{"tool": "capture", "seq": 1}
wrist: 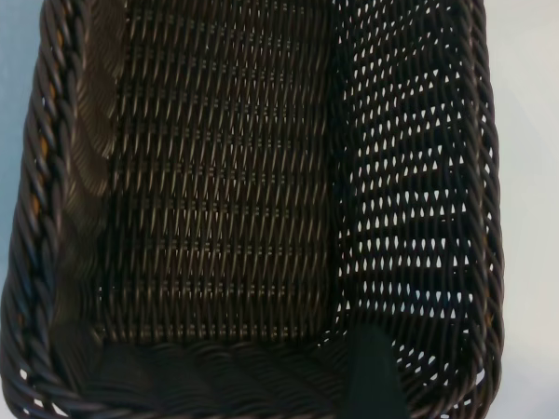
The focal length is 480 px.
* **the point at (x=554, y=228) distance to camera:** 35 centimeters
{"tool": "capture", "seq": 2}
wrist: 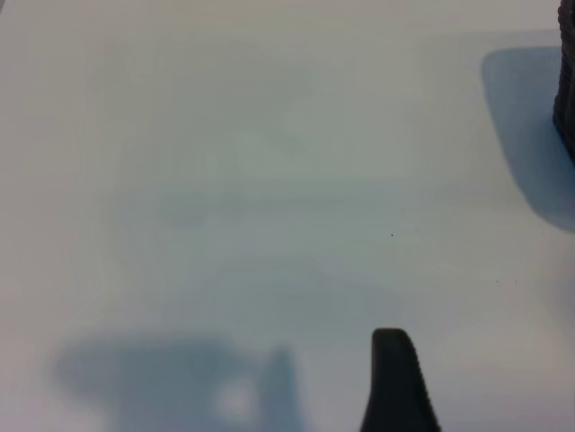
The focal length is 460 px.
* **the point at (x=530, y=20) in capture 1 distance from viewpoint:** 37 centimeters
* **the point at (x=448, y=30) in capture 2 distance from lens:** 34 centimeters
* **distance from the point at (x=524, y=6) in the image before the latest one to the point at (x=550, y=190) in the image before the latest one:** 14 centimeters
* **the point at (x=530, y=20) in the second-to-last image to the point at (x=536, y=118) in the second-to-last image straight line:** 8 centimeters
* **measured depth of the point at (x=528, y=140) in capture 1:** 35 centimeters
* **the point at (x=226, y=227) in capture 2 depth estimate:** 26 centimeters
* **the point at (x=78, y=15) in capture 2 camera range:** 34 centimeters
